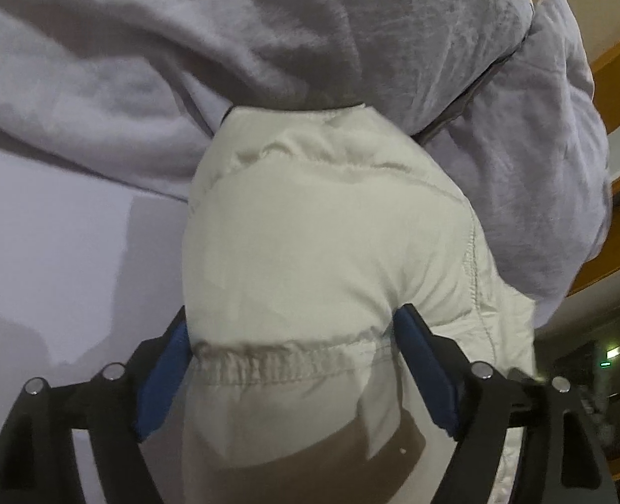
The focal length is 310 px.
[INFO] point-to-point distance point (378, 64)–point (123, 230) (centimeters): 20.3
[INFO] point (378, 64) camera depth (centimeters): 16.9
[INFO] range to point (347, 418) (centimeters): 9.8
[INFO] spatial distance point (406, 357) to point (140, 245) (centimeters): 17.2
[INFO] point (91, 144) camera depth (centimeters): 15.1
